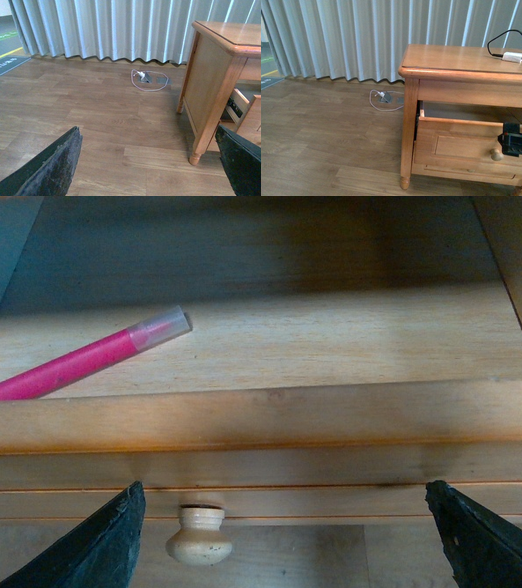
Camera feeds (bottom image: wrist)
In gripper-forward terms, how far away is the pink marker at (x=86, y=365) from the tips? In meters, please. The pink marker at (x=86, y=365) is 0.102 meters ahead.
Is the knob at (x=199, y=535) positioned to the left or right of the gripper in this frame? Hmm, left.
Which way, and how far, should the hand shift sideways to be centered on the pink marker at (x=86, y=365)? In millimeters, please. I'd say 99 millimeters to the left.
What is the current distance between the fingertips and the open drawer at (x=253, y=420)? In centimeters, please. Looks like 3.4 centimeters.
